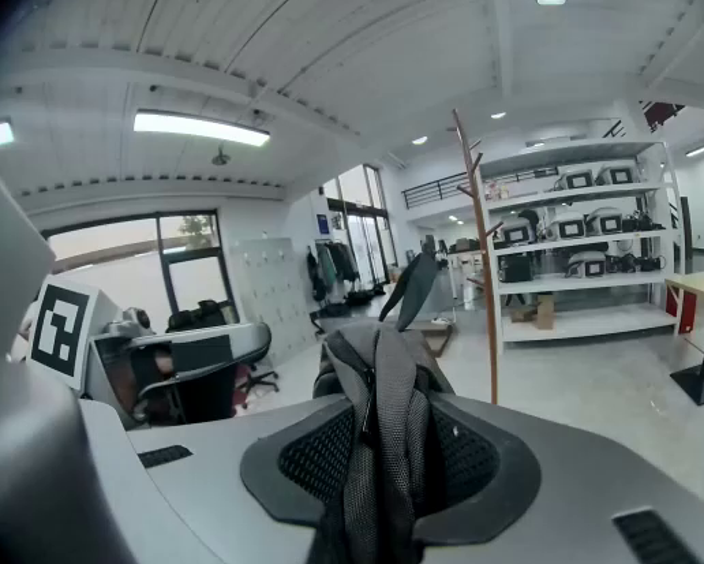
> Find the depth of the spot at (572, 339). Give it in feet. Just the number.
4.3
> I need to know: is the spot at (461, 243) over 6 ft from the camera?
Yes
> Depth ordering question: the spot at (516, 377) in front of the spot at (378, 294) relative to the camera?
Yes
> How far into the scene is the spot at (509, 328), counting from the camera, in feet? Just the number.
5.5
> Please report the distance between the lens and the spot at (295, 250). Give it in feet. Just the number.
13.0
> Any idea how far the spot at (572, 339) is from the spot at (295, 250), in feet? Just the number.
14.3
